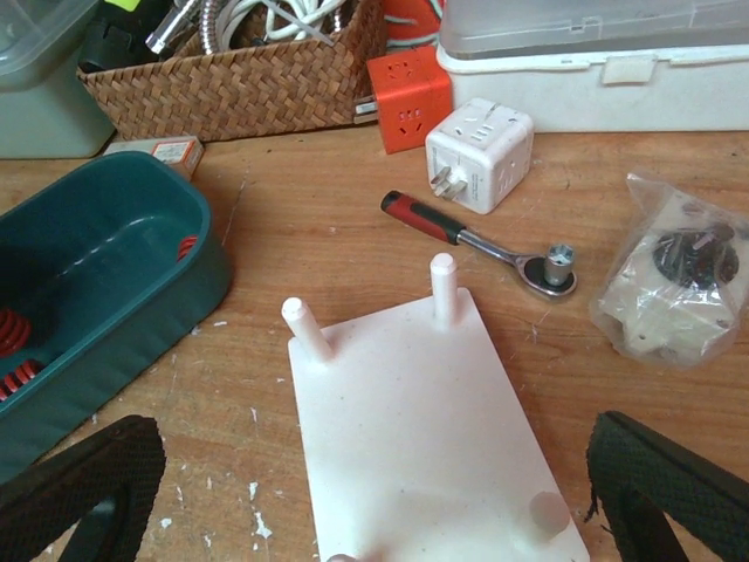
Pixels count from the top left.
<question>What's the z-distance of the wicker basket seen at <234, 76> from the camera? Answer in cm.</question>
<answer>That's 38.4 cm.</answer>
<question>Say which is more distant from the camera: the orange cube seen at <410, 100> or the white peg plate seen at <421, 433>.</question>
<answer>The orange cube is the farther one.</answer>
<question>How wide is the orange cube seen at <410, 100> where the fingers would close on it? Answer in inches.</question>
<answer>Probably around 2.4 in.</answer>
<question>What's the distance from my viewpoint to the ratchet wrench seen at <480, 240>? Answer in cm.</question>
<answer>Its depth is about 31.4 cm.</answer>
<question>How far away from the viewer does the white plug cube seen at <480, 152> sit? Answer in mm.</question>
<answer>300 mm.</answer>
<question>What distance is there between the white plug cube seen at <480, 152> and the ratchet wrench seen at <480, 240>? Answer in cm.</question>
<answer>Estimated: 5.9 cm.</answer>
